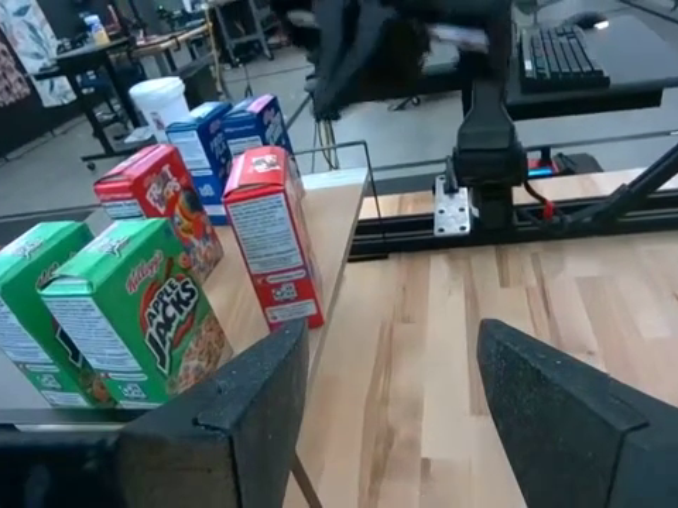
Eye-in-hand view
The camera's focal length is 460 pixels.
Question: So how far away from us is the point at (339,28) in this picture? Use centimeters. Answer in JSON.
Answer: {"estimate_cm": 30}

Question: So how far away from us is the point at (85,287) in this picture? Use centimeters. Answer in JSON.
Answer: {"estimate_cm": 24}

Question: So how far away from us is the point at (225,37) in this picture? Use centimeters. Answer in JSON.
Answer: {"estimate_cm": 521}

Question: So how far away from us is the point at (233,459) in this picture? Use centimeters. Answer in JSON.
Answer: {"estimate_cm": 6}

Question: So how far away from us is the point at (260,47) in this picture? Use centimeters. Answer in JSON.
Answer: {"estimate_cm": 583}

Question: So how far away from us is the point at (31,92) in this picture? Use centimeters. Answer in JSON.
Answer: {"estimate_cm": 517}

